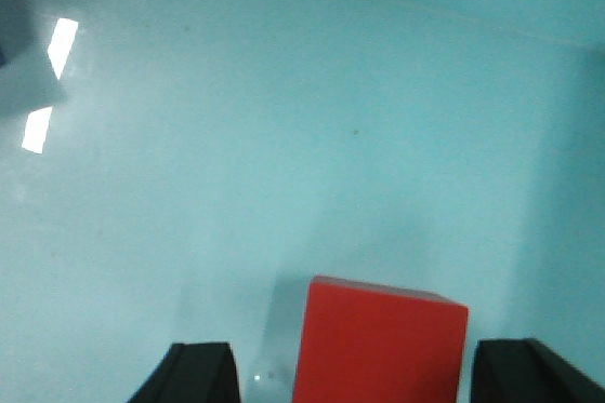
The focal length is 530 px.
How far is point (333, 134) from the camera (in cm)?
16.3
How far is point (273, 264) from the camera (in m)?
0.161
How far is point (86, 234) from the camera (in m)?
0.157
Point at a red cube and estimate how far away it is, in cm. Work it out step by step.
Pixel: (375, 392)
Edges: (298, 360), (458, 383)
Size in the image = √((458 - 298)² + (383 - 360)²) = 162 px
Actual size ≈ 3.6 cm
Distance from the camera = focal length · actual size / size in the image = 530 · 3.6 / 162 = 11.8 cm
